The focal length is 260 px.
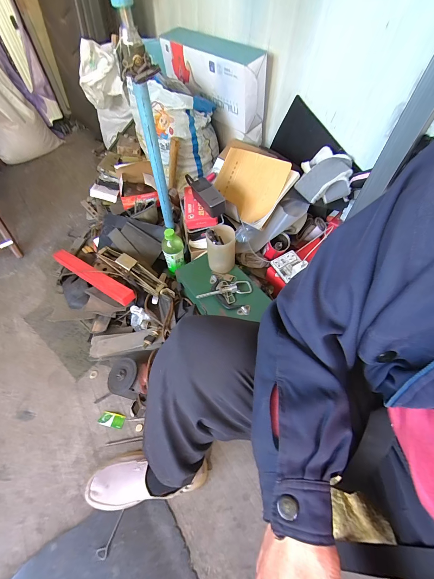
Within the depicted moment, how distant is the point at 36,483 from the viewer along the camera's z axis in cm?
58.3

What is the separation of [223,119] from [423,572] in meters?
1.03

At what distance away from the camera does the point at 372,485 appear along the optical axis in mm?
351

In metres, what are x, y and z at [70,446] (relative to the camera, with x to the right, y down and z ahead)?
(-0.352, 0.378, 0.625)

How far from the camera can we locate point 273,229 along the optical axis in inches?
29.37

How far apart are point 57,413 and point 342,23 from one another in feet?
3.34

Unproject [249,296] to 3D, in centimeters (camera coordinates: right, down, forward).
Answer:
(8.8, 1.9, 69.4)

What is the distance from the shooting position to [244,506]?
0.56 meters

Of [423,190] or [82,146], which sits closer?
[423,190]

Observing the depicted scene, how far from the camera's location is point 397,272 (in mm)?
193

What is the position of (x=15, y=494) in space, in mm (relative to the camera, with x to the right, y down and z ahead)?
(-441, 448, 571)

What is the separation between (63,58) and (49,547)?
147.3 cm

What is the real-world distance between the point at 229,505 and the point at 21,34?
1.62 metres

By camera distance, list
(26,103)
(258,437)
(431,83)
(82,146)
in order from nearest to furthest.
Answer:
(258,437) → (431,83) → (26,103) → (82,146)

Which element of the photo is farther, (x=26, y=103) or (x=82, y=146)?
(x=82, y=146)

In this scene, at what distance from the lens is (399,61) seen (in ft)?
1.76

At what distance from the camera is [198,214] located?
0.76 metres

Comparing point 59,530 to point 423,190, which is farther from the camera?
point 59,530

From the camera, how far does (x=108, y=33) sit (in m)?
0.86

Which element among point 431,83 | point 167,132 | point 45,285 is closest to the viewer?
point 431,83

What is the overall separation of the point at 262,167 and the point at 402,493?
2.466 ft

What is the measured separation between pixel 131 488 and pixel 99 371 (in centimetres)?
30.5

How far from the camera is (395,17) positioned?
44.8 centimetres
